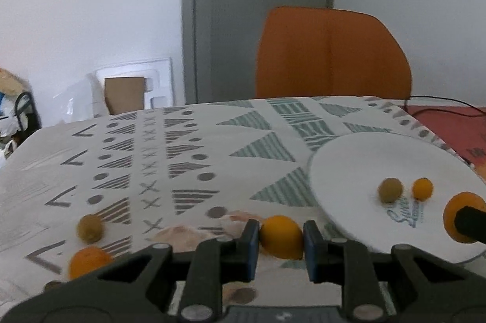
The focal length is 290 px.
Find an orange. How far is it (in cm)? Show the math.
Pixel: (280, 233)
Edges: (281, 215), (281, 258)
Size in pixels = 258 - 215 = 43 px
Actual size ≈ 2.0 cm
Distance from the camera = focal length × actual size / size in pixels = 290 × 2.0 / 43 = 13.5 cm
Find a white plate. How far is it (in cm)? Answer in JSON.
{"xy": [348, 169], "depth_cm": 31.7}
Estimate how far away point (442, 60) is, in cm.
94.8
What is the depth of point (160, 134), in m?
0.393
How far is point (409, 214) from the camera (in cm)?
28.4
